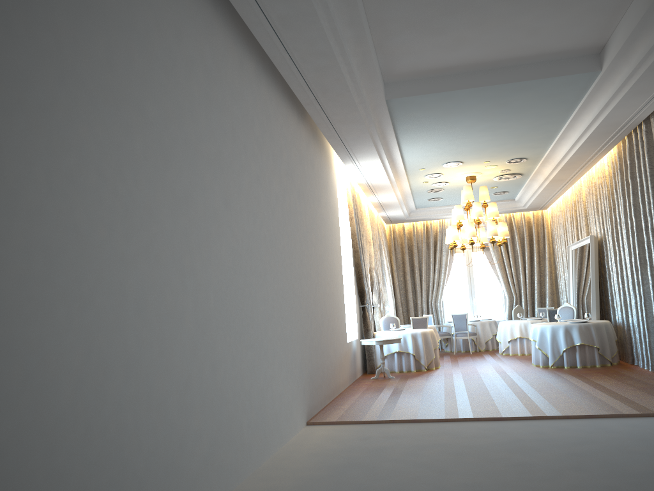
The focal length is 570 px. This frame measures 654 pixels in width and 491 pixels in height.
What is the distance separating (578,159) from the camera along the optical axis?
11.3 m

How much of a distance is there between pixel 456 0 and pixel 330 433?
16.4ft

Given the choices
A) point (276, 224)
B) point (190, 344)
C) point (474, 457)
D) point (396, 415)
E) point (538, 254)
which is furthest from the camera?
point (538, 254)

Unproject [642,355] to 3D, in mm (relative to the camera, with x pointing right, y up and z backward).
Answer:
(5703, -1978, -10227)

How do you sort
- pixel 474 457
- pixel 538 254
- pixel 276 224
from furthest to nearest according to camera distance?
pixel 538 254 > pixel 276 224 > pixel 474 457

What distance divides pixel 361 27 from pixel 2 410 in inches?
195

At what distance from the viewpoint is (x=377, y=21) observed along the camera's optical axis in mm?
6387

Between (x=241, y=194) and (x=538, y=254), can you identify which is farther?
(x=538, y=254)

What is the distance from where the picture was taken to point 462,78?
796cm

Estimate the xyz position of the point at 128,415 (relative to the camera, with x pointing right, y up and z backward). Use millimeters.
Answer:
(-1122, -960, -3205)

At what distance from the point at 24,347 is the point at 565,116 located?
9098 millimetres

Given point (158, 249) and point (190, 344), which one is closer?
point (158, 249)

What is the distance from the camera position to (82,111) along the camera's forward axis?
301 centimetres

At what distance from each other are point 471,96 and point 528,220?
10460 mm

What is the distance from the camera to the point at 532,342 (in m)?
11.8

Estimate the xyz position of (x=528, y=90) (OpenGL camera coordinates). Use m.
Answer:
(2.89, 2.22, -8.13)

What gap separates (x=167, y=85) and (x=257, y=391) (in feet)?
9.48

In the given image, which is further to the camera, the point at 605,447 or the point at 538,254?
the point at 538,254

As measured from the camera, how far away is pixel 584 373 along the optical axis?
32.6ft

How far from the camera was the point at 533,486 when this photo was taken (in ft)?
13.9

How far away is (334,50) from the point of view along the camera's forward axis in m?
5.98

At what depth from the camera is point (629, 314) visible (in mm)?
10779

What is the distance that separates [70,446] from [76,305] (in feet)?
2.20
